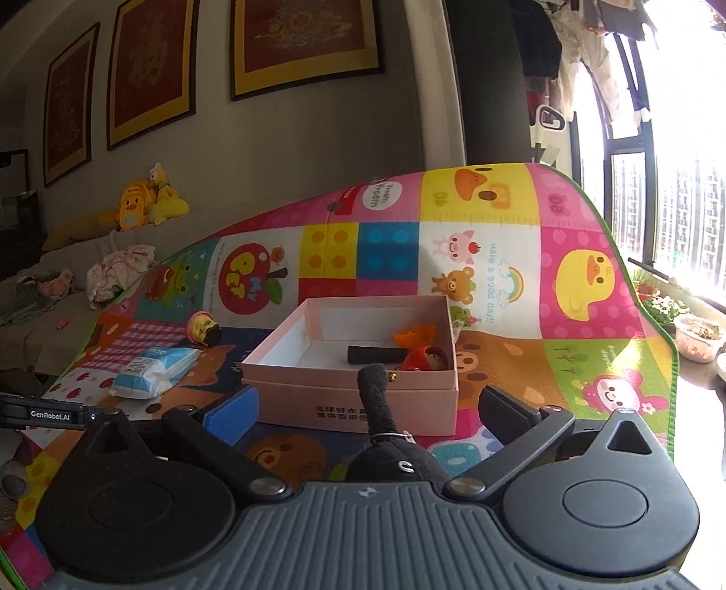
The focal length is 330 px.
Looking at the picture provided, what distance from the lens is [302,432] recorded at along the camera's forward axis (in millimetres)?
306

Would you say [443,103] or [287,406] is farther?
[443,103]

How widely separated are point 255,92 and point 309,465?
1518 millimetres

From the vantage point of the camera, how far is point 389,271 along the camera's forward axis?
53.8cm

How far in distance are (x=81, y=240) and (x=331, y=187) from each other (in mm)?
1486

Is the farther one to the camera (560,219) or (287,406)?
(560,219)

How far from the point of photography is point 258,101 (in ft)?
4.113

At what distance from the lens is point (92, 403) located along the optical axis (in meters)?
0.341

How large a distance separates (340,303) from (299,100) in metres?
1.192

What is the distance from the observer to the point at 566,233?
0.478m

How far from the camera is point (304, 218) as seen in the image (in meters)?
0.594

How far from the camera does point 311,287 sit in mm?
562

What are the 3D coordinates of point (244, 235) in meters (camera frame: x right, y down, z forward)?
(-0.238, -0.138, 0.620)

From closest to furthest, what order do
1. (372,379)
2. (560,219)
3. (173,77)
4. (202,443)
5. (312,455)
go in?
(202,443) → (372,379) → (312,455) → (560,219) → (173,77)

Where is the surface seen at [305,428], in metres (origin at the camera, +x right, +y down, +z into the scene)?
(-0.059, 0.118, 0.310)

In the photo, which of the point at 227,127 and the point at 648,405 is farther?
the point at 227,127

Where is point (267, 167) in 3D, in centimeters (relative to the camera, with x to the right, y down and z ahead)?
(-43.2, -60.6, 134.8)

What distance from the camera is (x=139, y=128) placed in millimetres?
1331

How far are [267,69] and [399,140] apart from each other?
0.692 metres

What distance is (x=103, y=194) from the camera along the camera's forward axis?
147.6 centimetres

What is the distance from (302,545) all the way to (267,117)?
1567 mm

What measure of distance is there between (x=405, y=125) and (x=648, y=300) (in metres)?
1.766

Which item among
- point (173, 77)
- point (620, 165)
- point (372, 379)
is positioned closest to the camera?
point (372, 379)
